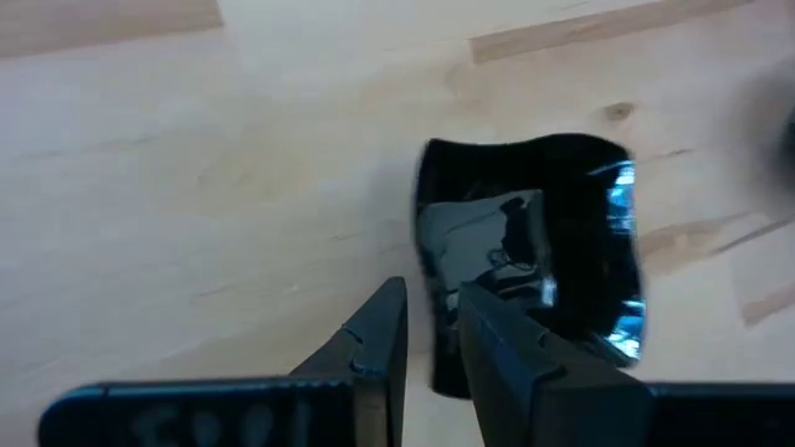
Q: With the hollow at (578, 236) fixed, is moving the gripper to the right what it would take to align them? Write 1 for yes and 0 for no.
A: 1
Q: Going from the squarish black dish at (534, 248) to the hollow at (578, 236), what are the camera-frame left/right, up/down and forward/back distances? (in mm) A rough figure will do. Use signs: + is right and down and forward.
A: 16, -5, -7
